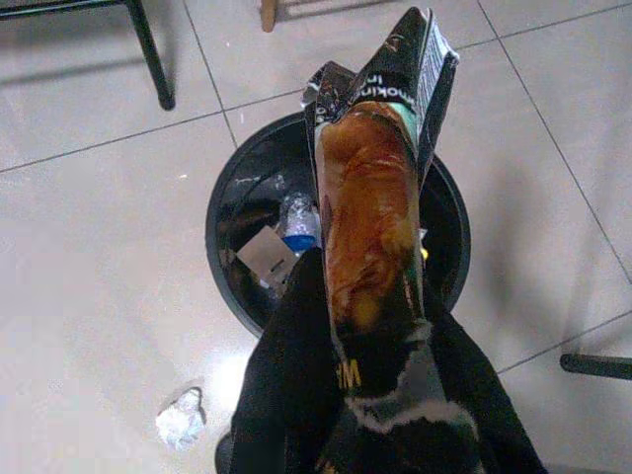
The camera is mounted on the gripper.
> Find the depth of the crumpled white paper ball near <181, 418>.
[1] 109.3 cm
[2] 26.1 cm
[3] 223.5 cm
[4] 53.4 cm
[4]
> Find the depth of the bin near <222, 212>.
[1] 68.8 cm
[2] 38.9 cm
[2]
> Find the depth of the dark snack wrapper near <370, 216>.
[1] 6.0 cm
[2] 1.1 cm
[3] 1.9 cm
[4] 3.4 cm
[1]
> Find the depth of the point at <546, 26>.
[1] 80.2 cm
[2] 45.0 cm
[1]
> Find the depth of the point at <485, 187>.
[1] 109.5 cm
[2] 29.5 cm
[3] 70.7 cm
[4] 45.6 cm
[3]
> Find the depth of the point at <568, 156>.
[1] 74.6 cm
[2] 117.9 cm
[1]
